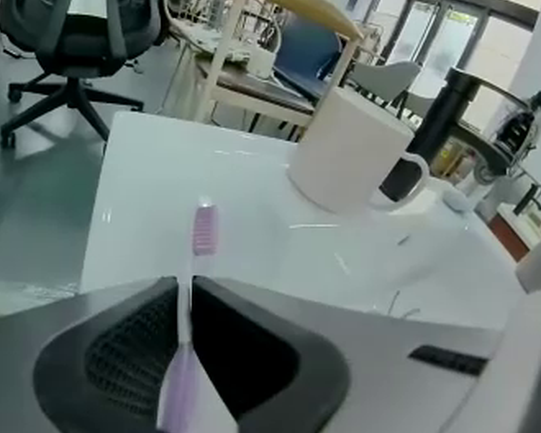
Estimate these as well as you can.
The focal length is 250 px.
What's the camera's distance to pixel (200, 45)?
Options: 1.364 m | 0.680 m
0.680 m
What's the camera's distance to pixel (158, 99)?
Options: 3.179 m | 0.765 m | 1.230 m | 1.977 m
1.230 m
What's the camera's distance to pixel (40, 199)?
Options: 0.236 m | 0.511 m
0.511 m
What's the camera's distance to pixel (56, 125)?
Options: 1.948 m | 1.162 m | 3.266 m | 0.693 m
0.693 m
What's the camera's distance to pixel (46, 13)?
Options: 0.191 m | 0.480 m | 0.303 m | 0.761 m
0.303 m
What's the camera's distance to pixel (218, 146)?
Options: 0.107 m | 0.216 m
0.216 m
